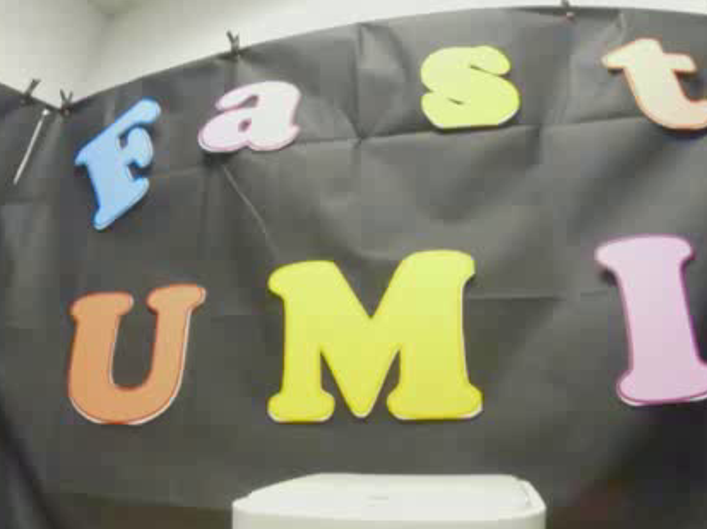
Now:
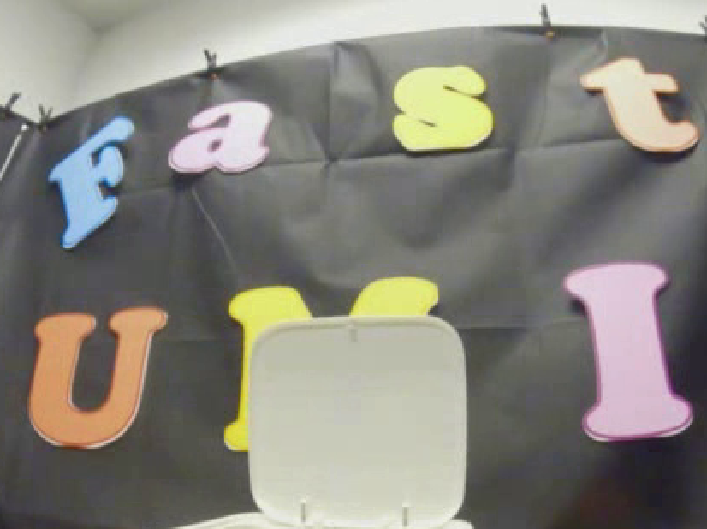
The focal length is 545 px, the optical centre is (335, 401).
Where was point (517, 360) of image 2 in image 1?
[552, 329]
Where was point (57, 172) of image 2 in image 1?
[83, 154]
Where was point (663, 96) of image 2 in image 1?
[682, 76]
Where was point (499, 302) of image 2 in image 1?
[531, 273]
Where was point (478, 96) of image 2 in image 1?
[503, 75]
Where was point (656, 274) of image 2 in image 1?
[681, 246]
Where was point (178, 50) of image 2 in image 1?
[198, 33]
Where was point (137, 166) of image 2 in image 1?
[166, 147]
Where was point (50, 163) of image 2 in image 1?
[76, 146]
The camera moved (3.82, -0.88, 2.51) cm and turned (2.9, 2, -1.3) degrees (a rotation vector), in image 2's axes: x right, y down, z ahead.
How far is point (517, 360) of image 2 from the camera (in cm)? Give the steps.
Same point in image 1: (552, 329)
Lens distortion: too large to triangulate
Depth ≈ 77.2 cm
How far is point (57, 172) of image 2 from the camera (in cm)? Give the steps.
Same point in image 1: (83, 154)
Lens distortion: too large to triangulate
Depth ≈ 110.4 cm
